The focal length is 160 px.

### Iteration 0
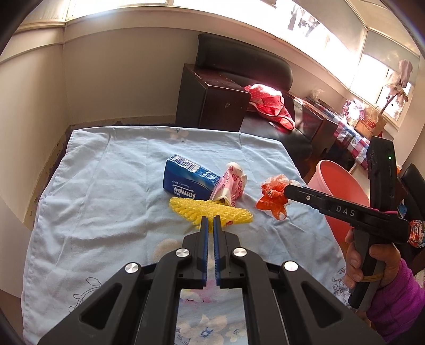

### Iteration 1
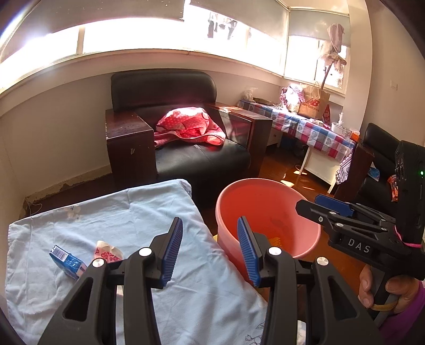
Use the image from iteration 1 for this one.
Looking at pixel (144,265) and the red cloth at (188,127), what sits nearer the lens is pixel (144,265).
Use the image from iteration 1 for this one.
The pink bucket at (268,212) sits 0.423 meters from the camera.
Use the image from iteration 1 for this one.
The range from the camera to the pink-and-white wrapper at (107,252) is 0.201 meters.
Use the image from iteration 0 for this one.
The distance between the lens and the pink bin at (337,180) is 0.392 meters.
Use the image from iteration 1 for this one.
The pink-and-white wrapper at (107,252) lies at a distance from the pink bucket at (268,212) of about 0.389 meters.
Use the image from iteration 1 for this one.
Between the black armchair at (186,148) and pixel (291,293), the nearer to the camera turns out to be pixel (291,293).
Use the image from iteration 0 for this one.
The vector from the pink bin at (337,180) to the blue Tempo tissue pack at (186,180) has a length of 0.458 meters.
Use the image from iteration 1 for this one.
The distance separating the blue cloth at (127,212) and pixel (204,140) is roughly 0.689 meters.
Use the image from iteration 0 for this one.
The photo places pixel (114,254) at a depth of 0.157 meters.
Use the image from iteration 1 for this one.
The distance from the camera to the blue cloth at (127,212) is 0.313 meters.
